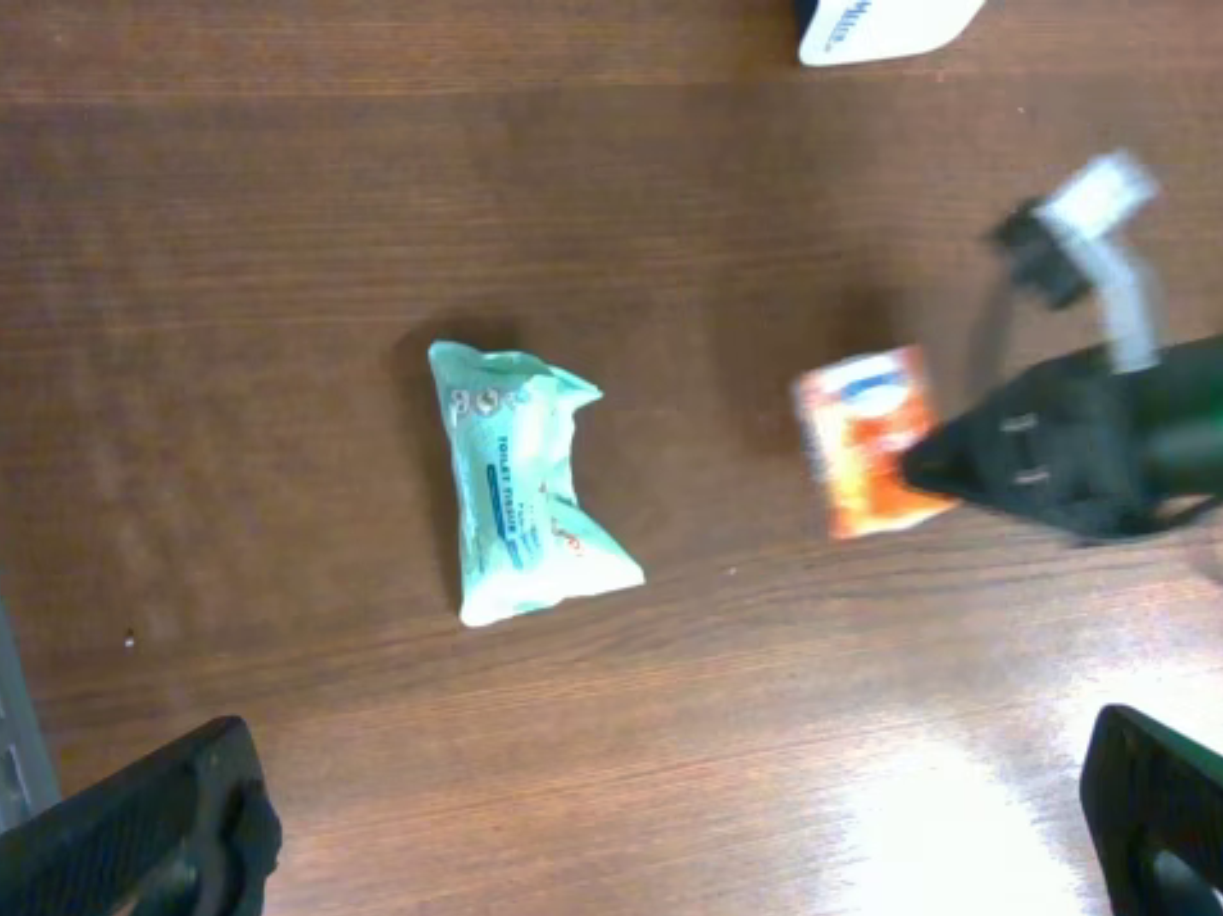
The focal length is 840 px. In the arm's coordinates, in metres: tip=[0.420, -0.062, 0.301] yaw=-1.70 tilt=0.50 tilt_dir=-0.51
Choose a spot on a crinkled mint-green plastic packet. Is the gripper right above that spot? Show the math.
Crinkled mint-green plastic packet: at (542, 555)
Going straight down, the gripper lands at: (552, 544)
Gap right in the image ~ -0.003 m
Gap up in the image ~ -0.004 m
Image right, in the arm's axes = (cos(yaw), sin(yaw)) = (cos(-1.70), sin(-1.70)) = (-0.129, -0.992)
Image up, in the arm's axes = (-sin(yaw), cos(yaw)) = (0.992, -0.129)
Move = gap right * image right + gap up * image up = -0.003 * (-0.129, -0.992) + (-0.004) * (0.992, -0.129) = (-0.004, 0.003) m
Goal = tip + move = (0.420, -0.062) + (-0.004, 0.003) = (0.416, -0.059) m
Distance to move = sqrt((-0.004)**2 + 0.003**2) = 0.005 m
Lined up (within 0.02 m)? 0.005 < 0.02, so yes
